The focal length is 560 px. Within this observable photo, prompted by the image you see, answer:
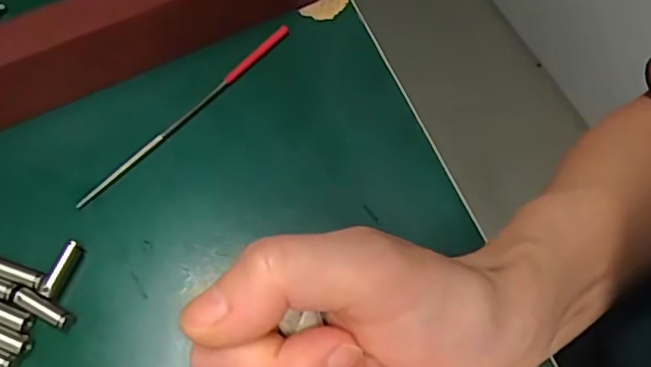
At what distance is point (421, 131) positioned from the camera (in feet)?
0.894

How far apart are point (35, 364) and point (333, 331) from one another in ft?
0.479

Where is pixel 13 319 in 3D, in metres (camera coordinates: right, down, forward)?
(-0.125, 0.054, 0.225)

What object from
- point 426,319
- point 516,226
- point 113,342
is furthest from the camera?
point 113,342

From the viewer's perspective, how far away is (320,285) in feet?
0.440

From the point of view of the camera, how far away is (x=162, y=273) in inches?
9.43

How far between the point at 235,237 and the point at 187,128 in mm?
64

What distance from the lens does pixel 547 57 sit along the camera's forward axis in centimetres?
66.8

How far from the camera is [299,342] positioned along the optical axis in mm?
137

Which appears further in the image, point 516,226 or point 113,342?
point 113,342

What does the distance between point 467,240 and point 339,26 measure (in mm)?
138

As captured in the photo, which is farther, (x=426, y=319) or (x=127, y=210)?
(x=127, y=210)

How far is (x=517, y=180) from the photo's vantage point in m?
0.835

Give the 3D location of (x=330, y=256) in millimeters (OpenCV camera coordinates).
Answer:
(1, 17, 135)

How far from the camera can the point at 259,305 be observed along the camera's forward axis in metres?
0.130

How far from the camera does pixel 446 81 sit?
729 millimetres

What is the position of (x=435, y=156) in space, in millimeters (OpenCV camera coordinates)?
(52, -13, 266)

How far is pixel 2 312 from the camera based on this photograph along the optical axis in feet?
0.741

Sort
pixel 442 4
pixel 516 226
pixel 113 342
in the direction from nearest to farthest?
pixel 516 226 < pixel 113 342 < pixel 442 4

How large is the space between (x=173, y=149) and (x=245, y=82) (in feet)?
0.164

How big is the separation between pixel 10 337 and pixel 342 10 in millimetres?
223

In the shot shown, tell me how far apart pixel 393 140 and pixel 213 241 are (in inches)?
3.88

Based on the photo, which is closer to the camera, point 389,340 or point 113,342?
point 389,340
